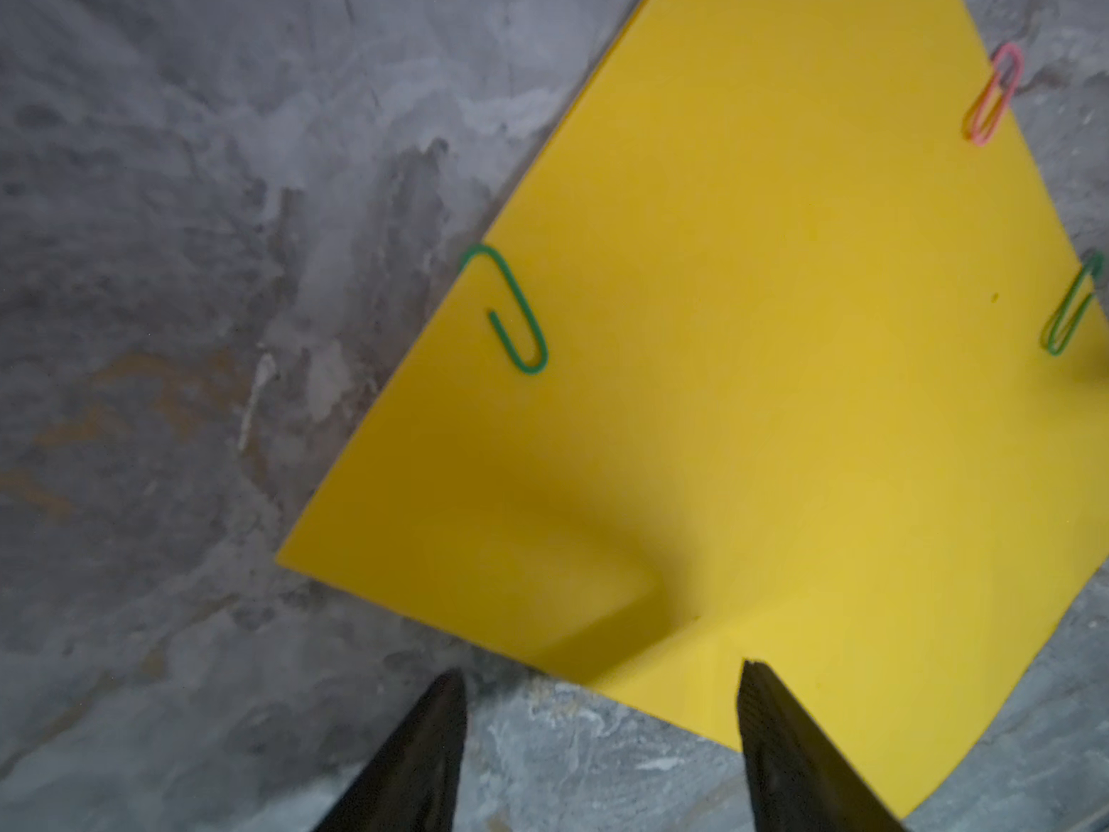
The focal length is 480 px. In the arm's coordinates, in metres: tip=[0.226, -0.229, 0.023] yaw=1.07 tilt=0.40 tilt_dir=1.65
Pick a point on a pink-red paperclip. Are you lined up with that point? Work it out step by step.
Pink-red paperclip: at (1007, 60)
Spot straight below the gripper: (590, 655)
Offset right in the image ~ 0.092 m
Offset up in the image ~ 0.115 m
Image right, in the arm's axes = (cos(yaw), sin(yaw)) = (cos(1.07), sin(1.07)) = (0.480, 0.877)
Image up, in the arm's axes = (-sin(yaw), cos(yaw)) = (-0.877, 0.480)
Move = offset right * image right + offset up * image up = 0.092 * (0.480, 0.877) + 0.115 * (-0.877, 0.480) = (-0.057, 0.136) m
Target = tip + move = (0.226, -0.229) + (-0.057, 0.136) = (0.169, -0.093) m
Length of the move = sqrt((-0.057)**2 + 0.136**2) = 0.147 m
Lined up (within 0.02 m)? 0.147 >= 0.02, so no
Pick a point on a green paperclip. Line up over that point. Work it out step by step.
Green paperclip: at (1092, 261)
Spot straight below the gripper: (590, 655)
Offset right in the image ~ 0.136 m
Offset up in the image ~ 0.078 m
Image right, in the arm's axes = (cos(yaw), sin(yaw)) = (cos(1.07), sin(1.07)) = (0.480, 0.877)
Image up, in the arm's axes = (-sin(yaw), cos(yaw)) = (-0.877, 0.480)
Move = offset right * image right + offset up * image up = 0.136 * (0.480, 0.877) + 0.078 * (-0.877, 0.480) = (-0.003, 0.157) m
Target = tip + move = (0.226, -0.229) + (-0.003, 0.157) = (0.223, -0.072) m
Length of the move = sqrt((-0.003)**2 + 0.157**2) = 0.157 m
Lined up before moving (within 0.02 m)? 0.157 >= 0.02, so no
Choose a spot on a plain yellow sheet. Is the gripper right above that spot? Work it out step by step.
Plain yellow sheet: at (798, 469)
Spot straight below the gripper: (590, 655)
Offset right in the image ~ 0.050 m
Offset up in the image ~ 0.034 m
Image right, in the arm's axes = (cos(yaw), sin(yaw)) = (cos(1.07), sin(1.07)) = (0.480, 0.877)
Image up, in the arm's axes = (-sin(yaw), cos(yaw)) = (-0.877, 0.480)
Move = offset right * image right + offset up * image up = 0.050 * (0.480, 0.877) + 0.034 * (-0.877, 0.480) = (-0.006, 0.060) m
Target = tip + move = (0.226, -0.229) + (-0.006, 0.060) = (0.220, -0.169) m
Length of the move = sqrt((-0.006)**2 + 0.060**2) = 0.060 m
Lined up (within 0.02 m)? 0.060 >= 0.02, so no
